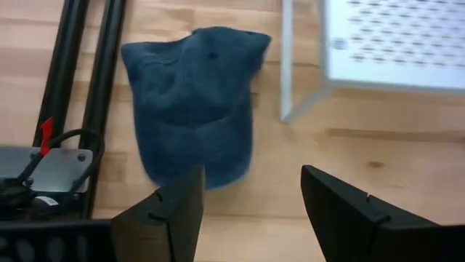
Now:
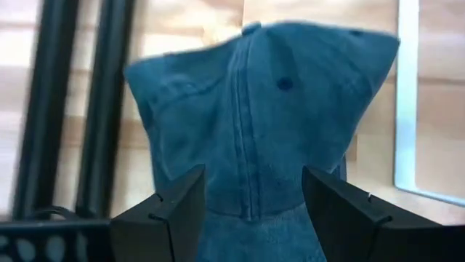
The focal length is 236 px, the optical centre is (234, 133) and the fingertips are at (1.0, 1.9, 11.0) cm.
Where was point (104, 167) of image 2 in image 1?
[101, 111]
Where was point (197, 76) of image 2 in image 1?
[163, 56]
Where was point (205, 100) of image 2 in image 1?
[168, 68]
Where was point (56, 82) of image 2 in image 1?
[70, 58]
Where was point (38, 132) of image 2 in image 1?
[57, 89]
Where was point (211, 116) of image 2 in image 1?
[171, 76]
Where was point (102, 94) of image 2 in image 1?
[103, 67]
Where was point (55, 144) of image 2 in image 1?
[68, 98]
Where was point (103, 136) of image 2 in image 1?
[102, 92]
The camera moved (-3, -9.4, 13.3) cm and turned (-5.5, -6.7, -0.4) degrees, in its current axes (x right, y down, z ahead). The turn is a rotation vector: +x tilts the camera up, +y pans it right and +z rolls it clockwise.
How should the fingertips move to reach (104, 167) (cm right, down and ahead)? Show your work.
Match in image 1: (101, 111)
Lens distortion: small
Corrected for the turn = (101, 111) rotated by (5.5, 6.7, 0.4) degrees = (134, 89)
Shift in y = 89 - 167 = -78 px
Pixels from centre = 89 - 133 = -44 px
Depth = (focal length * move down - pixels from centre * move ahead) / shift = (236 * (-9.4) - (-44) * 13.3) / (-78) = (-2218.4 - (-585.2)) / (-78) = -1633.2 / (-78) = 20.9 cm
Right of the camera = (x - centre x) * depth / focal length = (104 - 234) * 20.9 / 236 = -11.5 cm
Down from the camera = (y - centre y) * depth / focal length = (167 - 133) * 20.9 / 236 = 3.0 cm
From the fingertips = (right, down, depth) - fingertips = (-11.5, 3.0, 20.9) - (1.0, 1.9, 11.0) = (-12.5, 1.1, 9.9) cm
Between the fingers? no
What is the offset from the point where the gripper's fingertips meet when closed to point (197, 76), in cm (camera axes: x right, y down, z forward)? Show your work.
Match in image 1: (163, 56)
Lens distortion: small
Corrected for the turn = (163, 56) rotated by (5.5, 6.7, 0.4) degrees = (191, 32)
Shift in y = 32 - 76 = -44 px
Pixels from centre = 32 - 133 = -101 px
Depth = (focal length * move down - pixels from centre * move ahead) / shift = (236 * (-9.4) - (-101) * 13.3) / (-44) = (-2218.4 - (-1343.3)) / (-44) = -875.1 / (-44) = 19.9 cm
Right of the camera = (x - centre x) * depth / focal length = (197 - 234) * 19.9 / 236 = -3.1 cm
Down from the camera = (y - centre y) * depth / focal length = (76 - 133) * 19.9 / 236 = -4.8 cm
From the fingertips = (right, down, depth) - fingertips = (-3.1, -4.8, 19.9) - (1.0, 1.9, 11.0) = (-4.1, -6.7, 8.9) cm
Between the fingers? no
